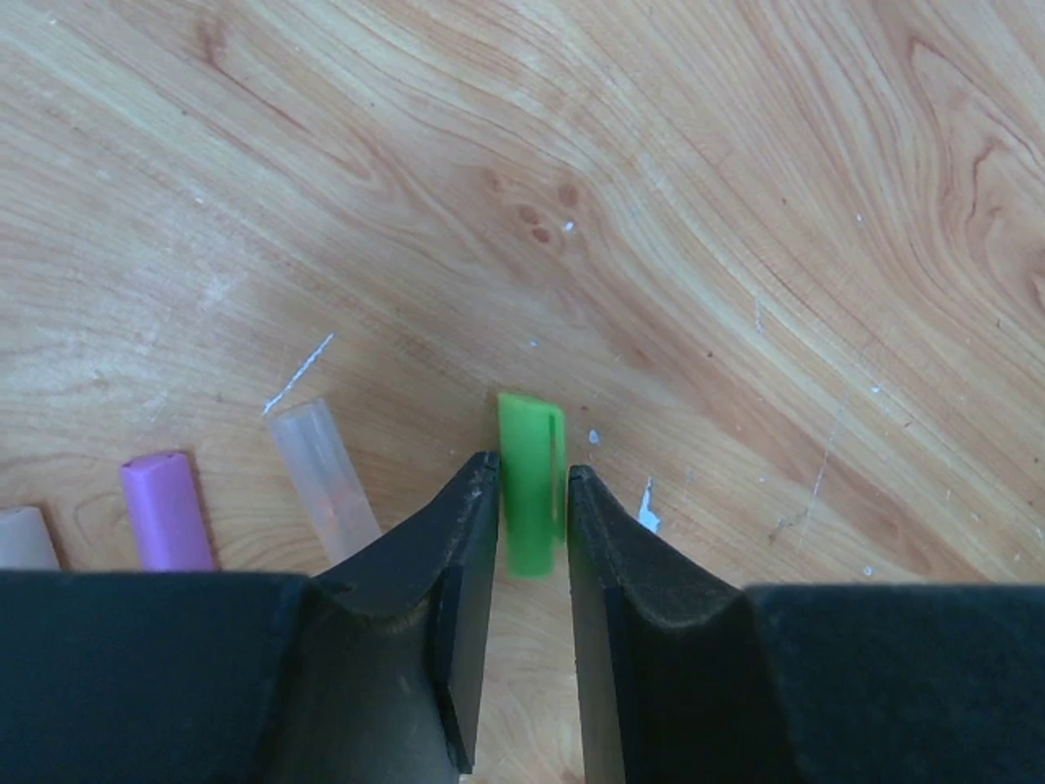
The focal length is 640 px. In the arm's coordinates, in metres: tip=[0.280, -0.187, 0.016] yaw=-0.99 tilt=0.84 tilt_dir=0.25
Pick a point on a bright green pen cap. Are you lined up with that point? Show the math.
Bright green pen cap: pixel (531, 423)
Spot straight below the gripper: (529, 477)
Gap right in the image ≈ 0.000 m
Gap up in the image ≈ 0.012 m
Image right, in the arm's axes = (cos(yaw), sin(yaw)) = (cos(-0.99), sin(-0.99)) = (0.549, -0.836)
Image up, in the arm's axes = (-sin(yaw), cos(yaw)) = (0.836, 0.549)
Move = gap right × image right + gap up × image up = 0.000 × (0.549, -0.836) + 0.012 × (0.836, 0.549) = (0.010, 0.007) m
Target = tip + move = (0.280, -0.187) + (0.010, 0.007) = (0.290, -0.180) m
Length of the move = √(0.010² + 0.007²) = 0.012 m
Lined up (within 0.02 m)? 0.012 < 0.02, so yes
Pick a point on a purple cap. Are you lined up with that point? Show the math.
Purple cap: pixel (157, 481)
Spot straight below the gripper: (529, 477)
Gap right in the image ≈ -0.077 m
Gap up in the image ≈ 0.003 m
Image right, in the arm's axes = (cos(yaw), sin(yaw)) = (cos(-0.99), sin(-0.99)) = (0.549, -0.836)
Image up, in the arm's axes = (-sin(yaw), cos(yaw)) = (0.836, 0.549)
Move = gap right × image right + gap up × image up = -0.077 × (0.549, -0.836) + 0.003 × (0.836, 0.549) = (-0.040, 0.066) m
Target = tip + move = (0.280, -0.187) + (-0.040, 0.066) = (0.240, -0.121) m
Length of the move = √((-0.040)² + 0.066²) = 0.077 m
Lined up (within 0.02 m)? 0.077 ≥ 0.02, so no
